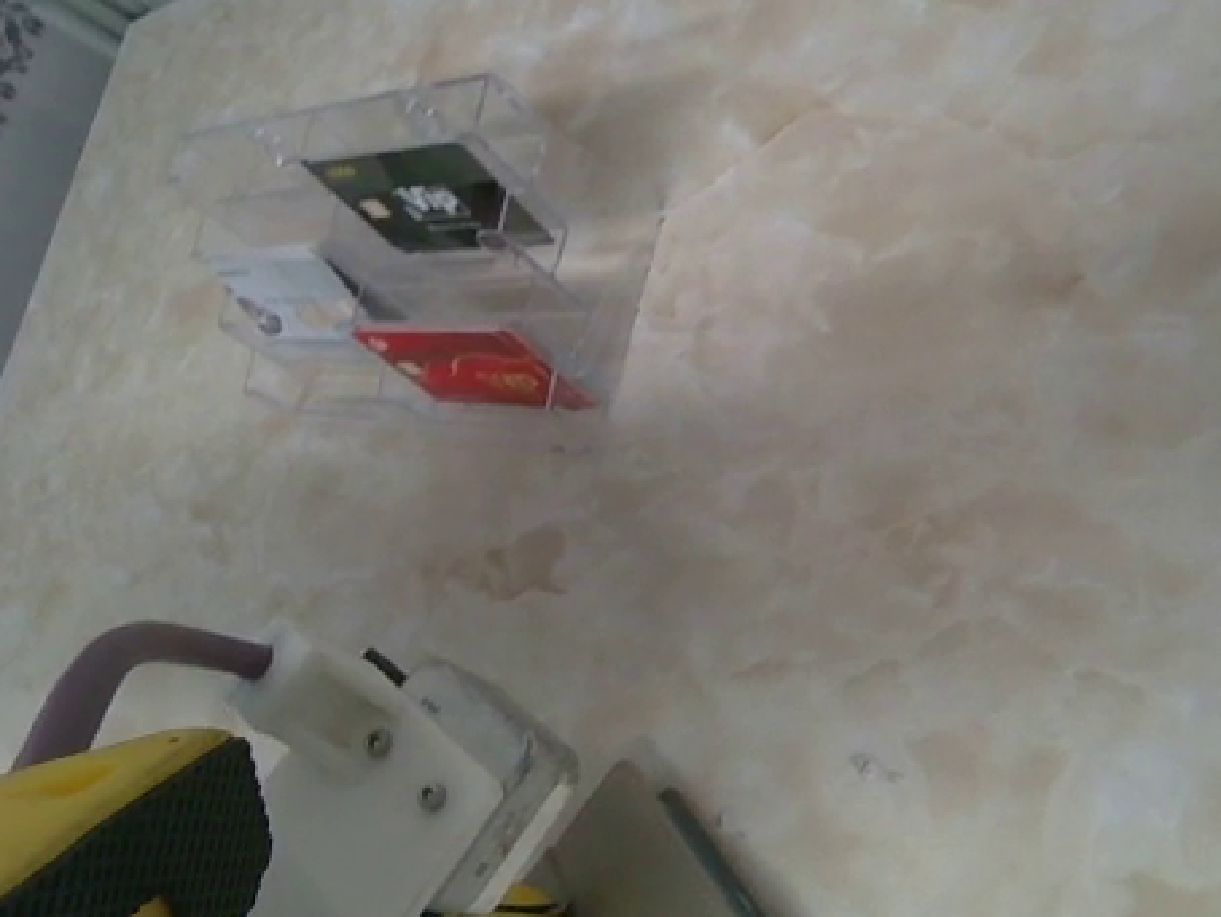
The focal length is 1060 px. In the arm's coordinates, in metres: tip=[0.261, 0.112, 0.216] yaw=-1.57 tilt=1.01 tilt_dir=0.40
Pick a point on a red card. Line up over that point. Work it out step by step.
Red card: pixel (455, 367)
Spot straight below the gripper: (1217, 837)
Error right in the picture ≈ -0.243 m
Error up in the picture ≈ 0.172 m
Picture right, in the arm's axes = (cos(yaw), sin(yaw)) = (cos(-1.57), sin(-1.57)) = (0.001, -1.000)
Picture up, in the arm's axes = (-sin(yaw), cos(yaw)) = (1.000, 0.001)
Move = error right × picture right + error up × picture up = -0.243 × (0.001, -1.000) + 0.172 × (1.000, 0.001) = (0.172, 0.243) m
New position = tip + move = (0.261, 0.112) + (0.172, 0.243) = (0.433, 0.355) m
Length of the move = √(0.172² + 0.243²) = 0.298 m
Lined up before moving (within 0.02 m)? 0.298 ≥ 0.02, so no
